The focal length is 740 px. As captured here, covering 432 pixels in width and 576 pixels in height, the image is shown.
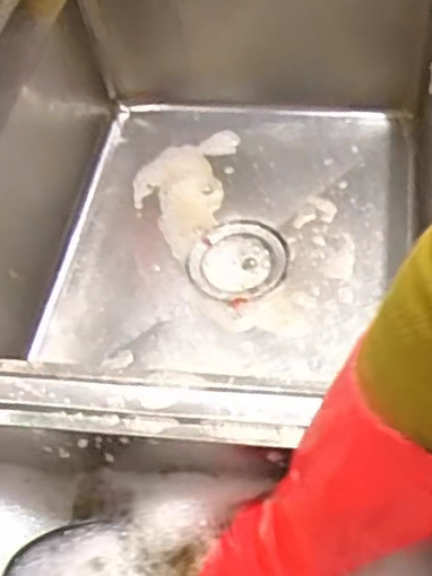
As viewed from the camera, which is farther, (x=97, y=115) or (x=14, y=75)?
(x=97, y=115)

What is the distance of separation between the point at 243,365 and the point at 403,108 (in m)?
0.407

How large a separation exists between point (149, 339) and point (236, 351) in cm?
9.4

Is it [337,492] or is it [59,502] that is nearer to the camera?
[337,492]

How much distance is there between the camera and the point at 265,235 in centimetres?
84.2

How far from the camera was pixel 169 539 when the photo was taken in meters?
0.556

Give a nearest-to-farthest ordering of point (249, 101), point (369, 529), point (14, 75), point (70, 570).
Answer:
1. point (369, 529)
2. point (70, 570)
3. point (14, 75)
4. point (249, 101)

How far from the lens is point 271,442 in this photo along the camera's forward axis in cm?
49.7

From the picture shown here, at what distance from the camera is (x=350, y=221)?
83.9 centimetres

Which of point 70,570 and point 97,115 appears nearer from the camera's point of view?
point 70,570

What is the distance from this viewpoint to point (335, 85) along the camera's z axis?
0.913m

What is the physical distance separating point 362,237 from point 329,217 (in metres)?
0.047

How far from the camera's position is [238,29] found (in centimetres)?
86.5

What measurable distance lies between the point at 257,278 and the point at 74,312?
200 mm

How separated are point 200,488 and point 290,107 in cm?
55.1

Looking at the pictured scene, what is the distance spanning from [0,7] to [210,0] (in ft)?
0.756

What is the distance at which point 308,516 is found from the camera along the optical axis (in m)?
0.453

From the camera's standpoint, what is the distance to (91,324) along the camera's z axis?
806 millimetres

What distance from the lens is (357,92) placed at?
92.0cm

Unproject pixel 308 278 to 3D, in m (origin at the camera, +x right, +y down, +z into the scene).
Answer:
(0.102, -0.011, 0.800)

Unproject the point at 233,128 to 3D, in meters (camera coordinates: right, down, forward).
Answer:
(0.023, -0.205, 0.931)

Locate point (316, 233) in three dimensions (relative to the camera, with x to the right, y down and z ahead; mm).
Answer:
(115, -63, 833)

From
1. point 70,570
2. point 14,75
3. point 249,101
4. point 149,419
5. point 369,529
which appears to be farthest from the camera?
point 249,101
